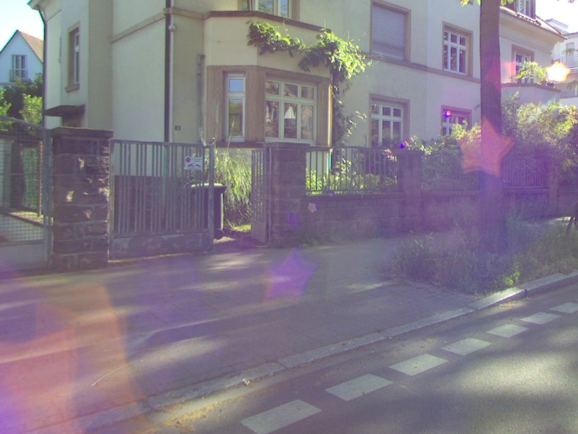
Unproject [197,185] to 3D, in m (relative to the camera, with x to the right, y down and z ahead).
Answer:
(-1.76, -0.62, 10.62)

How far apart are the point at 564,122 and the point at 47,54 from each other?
22.7 meters

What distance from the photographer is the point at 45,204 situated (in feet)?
23.9

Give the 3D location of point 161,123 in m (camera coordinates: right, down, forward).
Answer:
(-3.22, -2.33, 13.88)

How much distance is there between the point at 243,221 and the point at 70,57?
32.9 ft

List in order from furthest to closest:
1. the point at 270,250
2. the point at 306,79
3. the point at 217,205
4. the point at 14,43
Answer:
the point at 14,43 > the point at 306,79 > the point at 217,205 > the point at 270,250

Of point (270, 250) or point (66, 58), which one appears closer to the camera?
point (270, 250)

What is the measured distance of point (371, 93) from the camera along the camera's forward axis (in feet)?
57.0

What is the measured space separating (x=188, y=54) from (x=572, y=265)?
10.1 metres

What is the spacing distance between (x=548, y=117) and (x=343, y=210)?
14.4 metres

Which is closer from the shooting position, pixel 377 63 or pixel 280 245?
pixel 280 245

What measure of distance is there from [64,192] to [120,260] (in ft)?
4.18

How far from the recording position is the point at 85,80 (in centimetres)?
1645

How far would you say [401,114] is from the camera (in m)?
18.8

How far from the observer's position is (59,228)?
7265 mm

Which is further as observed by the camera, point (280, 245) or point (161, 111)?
point (161, 111)

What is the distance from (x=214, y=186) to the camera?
10659 mm

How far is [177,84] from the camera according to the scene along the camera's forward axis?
43.9ft

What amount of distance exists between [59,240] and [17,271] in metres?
0.61

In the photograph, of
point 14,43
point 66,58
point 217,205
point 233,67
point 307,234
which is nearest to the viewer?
point 307,234

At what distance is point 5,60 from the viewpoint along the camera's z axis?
55.7 metres

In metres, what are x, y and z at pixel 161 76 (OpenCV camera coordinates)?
(-3.23, -3.46, 13.79)

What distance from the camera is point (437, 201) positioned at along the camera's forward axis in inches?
468
